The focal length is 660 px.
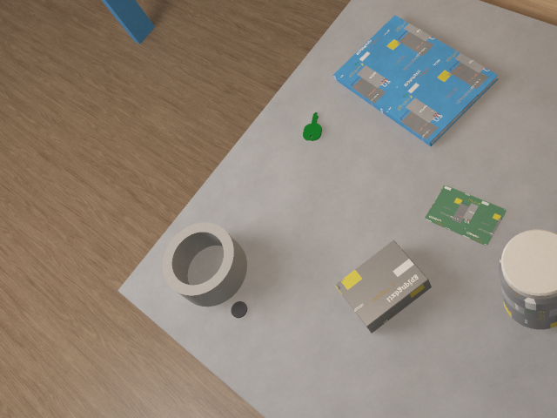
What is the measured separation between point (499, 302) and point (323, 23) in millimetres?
1652

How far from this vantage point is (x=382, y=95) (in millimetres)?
940

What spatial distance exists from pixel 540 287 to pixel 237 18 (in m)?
1.946

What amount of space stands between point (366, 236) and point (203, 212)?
0.250 metres

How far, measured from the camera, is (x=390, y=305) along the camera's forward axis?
2.570ft

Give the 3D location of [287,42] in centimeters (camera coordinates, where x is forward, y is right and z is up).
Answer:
(226.0, 3.1, 57.1)

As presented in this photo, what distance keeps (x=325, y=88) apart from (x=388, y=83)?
0.098 metres

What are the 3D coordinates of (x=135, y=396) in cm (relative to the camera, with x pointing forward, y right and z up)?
(187.0, -40.6, -53.2)

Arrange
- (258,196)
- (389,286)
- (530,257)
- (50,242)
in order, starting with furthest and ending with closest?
(50,242)
(258,196)
(389,286)
(530,257)

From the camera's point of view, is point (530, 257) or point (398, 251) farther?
point (398, 251)

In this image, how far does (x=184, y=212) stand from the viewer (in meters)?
0.979

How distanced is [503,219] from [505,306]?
0.383ft

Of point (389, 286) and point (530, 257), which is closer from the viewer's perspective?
point (530, 257)

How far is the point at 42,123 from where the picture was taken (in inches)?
98.13

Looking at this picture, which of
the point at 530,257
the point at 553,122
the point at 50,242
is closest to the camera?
the point at 530,257

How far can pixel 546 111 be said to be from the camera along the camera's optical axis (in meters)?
0.858

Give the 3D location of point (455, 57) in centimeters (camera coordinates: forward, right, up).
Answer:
(92.7, 24.9, 21.2)

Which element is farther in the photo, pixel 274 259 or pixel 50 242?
pixel 50 242

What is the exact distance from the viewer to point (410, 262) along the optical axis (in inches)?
31.43

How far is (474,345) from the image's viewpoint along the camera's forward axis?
761mm

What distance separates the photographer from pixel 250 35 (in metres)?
2.333

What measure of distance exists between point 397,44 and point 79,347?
4.766 feet

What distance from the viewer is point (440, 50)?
940 millimetres
